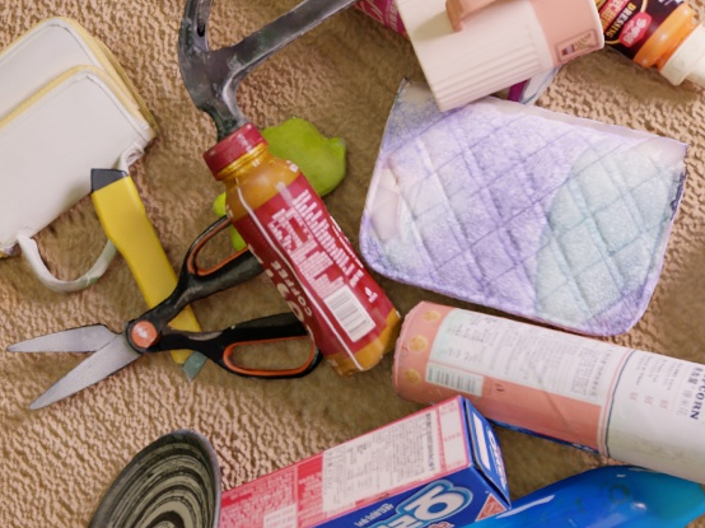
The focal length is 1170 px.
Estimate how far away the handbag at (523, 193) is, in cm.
76.2
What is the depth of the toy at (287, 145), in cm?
82.9
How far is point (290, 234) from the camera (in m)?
0.74
